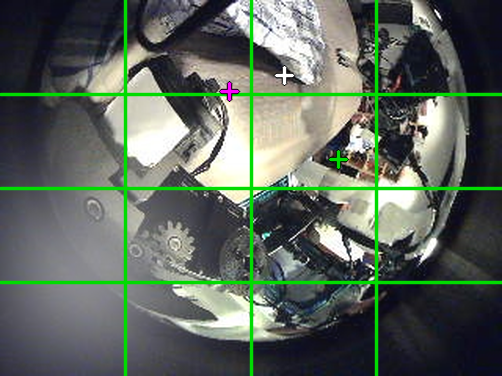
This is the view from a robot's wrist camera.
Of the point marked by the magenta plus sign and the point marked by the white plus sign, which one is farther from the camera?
point marked by the white plus sign
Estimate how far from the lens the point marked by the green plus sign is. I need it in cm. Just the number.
208.9
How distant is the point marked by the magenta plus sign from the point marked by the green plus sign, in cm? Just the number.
273.5
